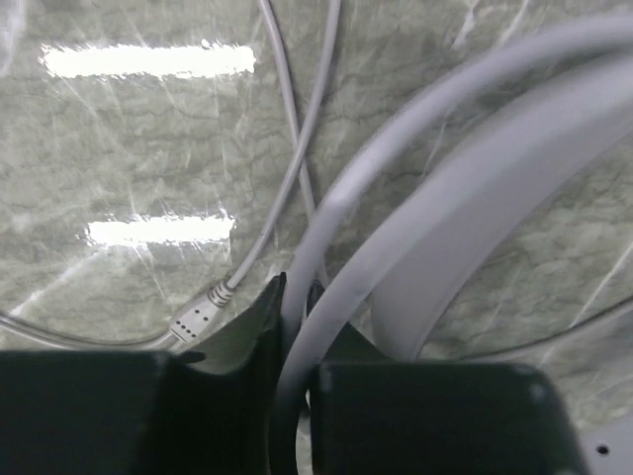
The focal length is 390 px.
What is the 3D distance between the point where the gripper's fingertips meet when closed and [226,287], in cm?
4.0

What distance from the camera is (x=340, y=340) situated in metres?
0.089

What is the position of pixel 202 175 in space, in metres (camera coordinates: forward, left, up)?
(0.152, 0.044, 0.025)

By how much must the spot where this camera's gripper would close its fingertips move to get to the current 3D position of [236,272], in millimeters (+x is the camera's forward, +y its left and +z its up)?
(18, 28, 4)

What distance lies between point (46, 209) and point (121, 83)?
0.197 ft

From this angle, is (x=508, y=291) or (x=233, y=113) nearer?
(x=233, y=113)

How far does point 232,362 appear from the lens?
72 mm

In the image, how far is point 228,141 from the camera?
14.8cm

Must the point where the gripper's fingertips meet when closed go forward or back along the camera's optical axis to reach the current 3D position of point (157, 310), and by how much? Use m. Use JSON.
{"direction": "forward", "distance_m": 0.024}

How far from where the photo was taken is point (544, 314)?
0.185 metres

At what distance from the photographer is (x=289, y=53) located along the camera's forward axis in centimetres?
13.8

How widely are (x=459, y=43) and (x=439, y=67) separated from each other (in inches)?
0.41

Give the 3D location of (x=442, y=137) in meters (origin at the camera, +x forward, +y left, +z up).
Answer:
(0.152, -0.050, 0.040)

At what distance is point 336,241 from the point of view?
166mm

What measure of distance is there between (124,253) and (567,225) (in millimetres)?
192

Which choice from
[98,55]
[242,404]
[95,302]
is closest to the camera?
[242,404]

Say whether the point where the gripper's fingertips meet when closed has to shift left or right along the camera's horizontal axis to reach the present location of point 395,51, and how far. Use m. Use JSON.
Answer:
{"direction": "right", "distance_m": 0.035}

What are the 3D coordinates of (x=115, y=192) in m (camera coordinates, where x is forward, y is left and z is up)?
(0.153, 0.080, 0.019)

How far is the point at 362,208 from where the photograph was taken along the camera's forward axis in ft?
0.528

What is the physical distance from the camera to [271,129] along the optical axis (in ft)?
0.483

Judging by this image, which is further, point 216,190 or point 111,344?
point 111,344

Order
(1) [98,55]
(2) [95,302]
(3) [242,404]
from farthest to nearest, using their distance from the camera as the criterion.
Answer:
(2) [95,302]
(1) [98,55]
(3) [242,404]

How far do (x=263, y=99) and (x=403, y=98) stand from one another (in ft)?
0.172

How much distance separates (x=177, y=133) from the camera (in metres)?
0.146

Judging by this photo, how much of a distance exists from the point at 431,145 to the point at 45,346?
0.193 m

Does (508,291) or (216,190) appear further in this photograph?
(508,291)

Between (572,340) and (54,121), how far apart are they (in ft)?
0.820
